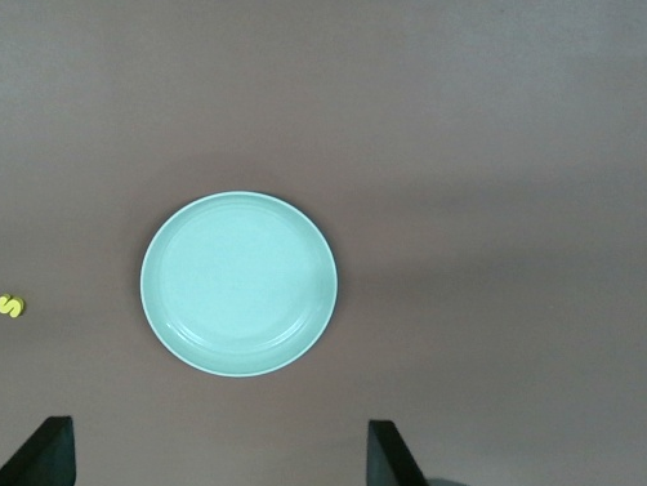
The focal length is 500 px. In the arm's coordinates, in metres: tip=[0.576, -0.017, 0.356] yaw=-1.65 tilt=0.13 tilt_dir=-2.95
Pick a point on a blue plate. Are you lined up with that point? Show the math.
Blue plate: at (239, 280)
Going straight down, the gripper lands at: (231, 225)
Gap right in the image ≈ 0.007 m
Gap up in the image ≈ -0.060 m
Image right, in the arm's axes = (cos(yaw), sin(yaw)) = (cos(-1.65), sin(-1.65)) = (-0.079, -0.997)
Image up, in the arm's axes = (-sin(yaw), cos(yaw)) = (0.997, -0.079)
Move = gap right × image right + gap up × image up = 0.007 × (-0.079, -0.997) + (-0.060) × (0.997, -0.079) = (-0.060, -0.002) m
Goal = tip + move = (0.576, -0.017) + (-0.060, -0.002) = (0.516, -0.019) m
Length of the move = √((-0.060)² + (-0.002)²) = 0.060 m
Lined up (within 0.02 m)? 0.060 ≥ 0.02, so no
